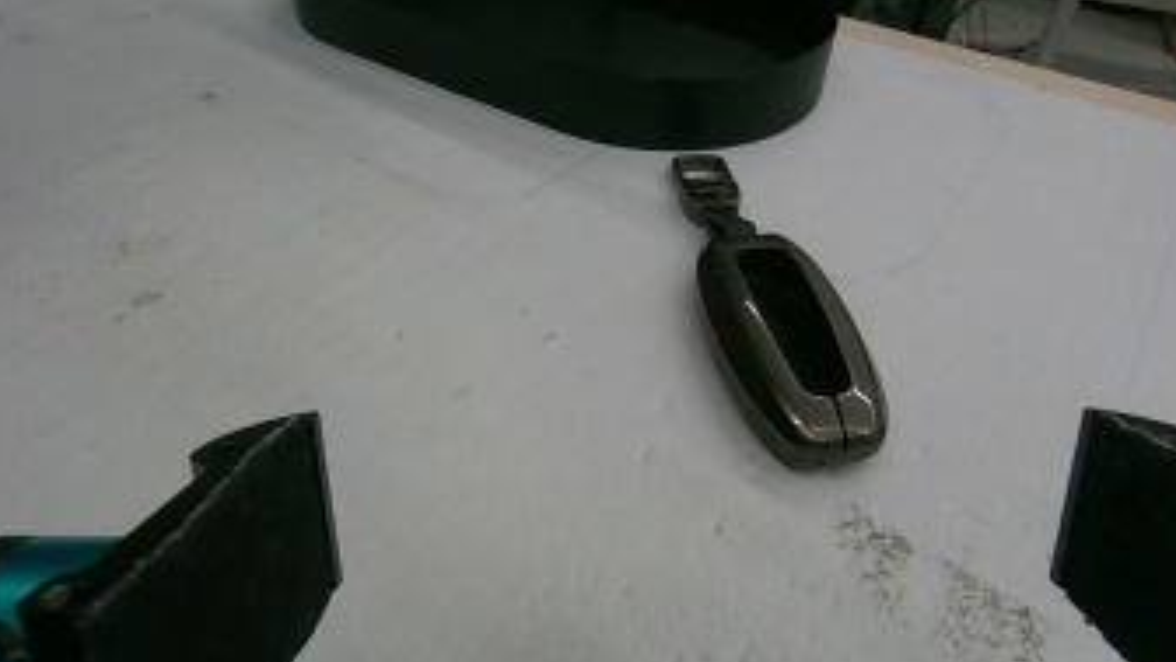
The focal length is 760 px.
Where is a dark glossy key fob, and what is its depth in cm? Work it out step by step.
Position in the image: (785, 334)
Edges: (711, 338), (827, 280)
Span in the image = √((827 − 711)² + (338 − 280)²) = 130 px
Actual span ≈ 3.8 cm
Depth = focal length × actual span ÷ span in the image = 760 × 3.8 ÷ 130 = 22.2 cm
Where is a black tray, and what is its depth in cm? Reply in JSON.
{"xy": [516, 50], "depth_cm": 30.4}
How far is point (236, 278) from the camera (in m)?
0.242
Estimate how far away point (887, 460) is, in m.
0.195
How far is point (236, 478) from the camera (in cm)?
7.4
